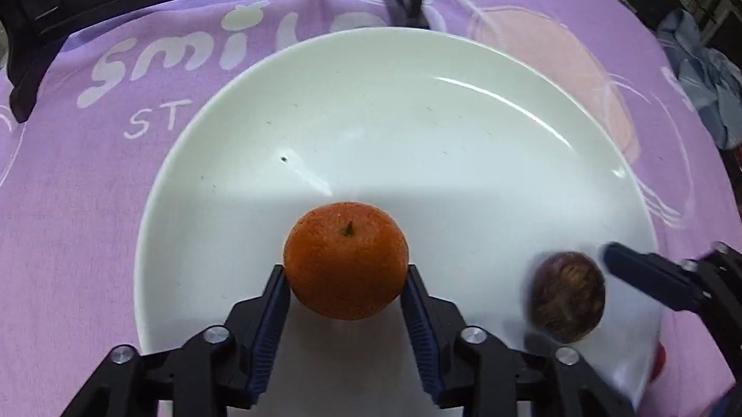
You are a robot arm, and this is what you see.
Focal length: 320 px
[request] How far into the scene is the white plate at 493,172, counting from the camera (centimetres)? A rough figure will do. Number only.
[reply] 16
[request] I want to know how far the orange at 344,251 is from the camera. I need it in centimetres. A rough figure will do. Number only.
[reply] 10
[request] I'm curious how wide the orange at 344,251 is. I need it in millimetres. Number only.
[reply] 42
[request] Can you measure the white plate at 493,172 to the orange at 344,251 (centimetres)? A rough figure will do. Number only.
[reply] 10
